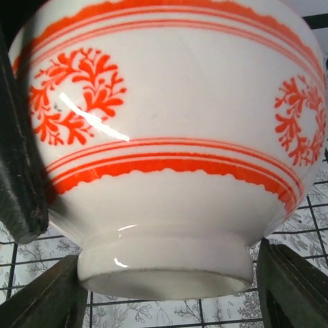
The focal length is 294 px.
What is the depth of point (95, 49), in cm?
6.5
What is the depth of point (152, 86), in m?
0.065
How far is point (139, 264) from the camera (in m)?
0.066
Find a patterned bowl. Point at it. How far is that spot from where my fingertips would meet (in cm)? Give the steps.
Where the fingertips would meet: pixel (169, 270), depth ≈ 9.5 cm
Patterned bowl: pixel (174, 136), depth ≈ 6.5 cm
Ahead = object depth − fingertip depth = 6.5 − 9.5 = -3.0 cm
Right of the fingertips ≈ 0.0 cm
Down from the fingertips ≈ -4.0 cm
Distance = √(ahead² + right² + down²) = √((-3.0)² + 0.0² + (-4.0)²) = 5.0 cm
